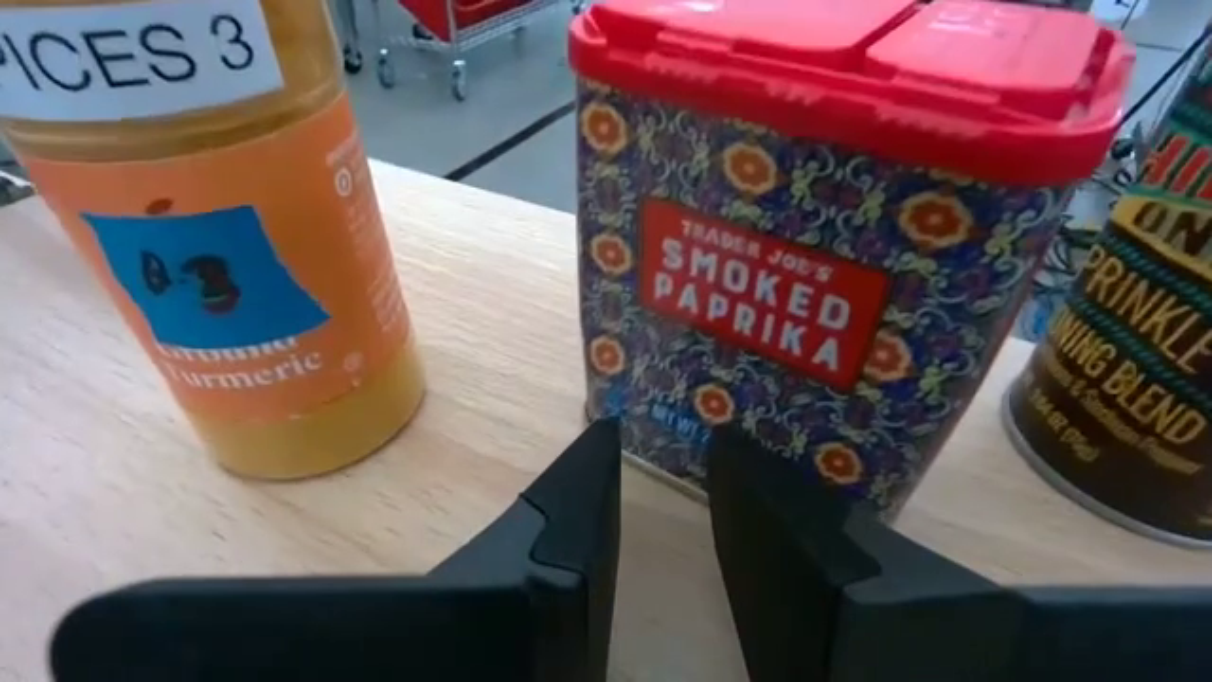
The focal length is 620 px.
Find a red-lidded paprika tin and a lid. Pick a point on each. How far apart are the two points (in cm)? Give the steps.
Red-lidded paprika tin: at (839, 148), depth ≈ 6.4 cm
Lid: at (966, 86), depth ≈ 5.7 cm
Difference across the image ≈ 1.0 cm
Depth difference = 6.4 - 5.7 = 0.7 cm
Distance = √(difference across the image² + depth difference²) = √(1.0² + 0.7²) = 1.2 cm
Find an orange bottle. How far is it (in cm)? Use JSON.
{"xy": [178, 125], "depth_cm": 7.7}
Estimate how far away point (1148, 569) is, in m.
0.107
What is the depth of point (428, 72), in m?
2.988
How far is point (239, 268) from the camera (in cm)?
9.1
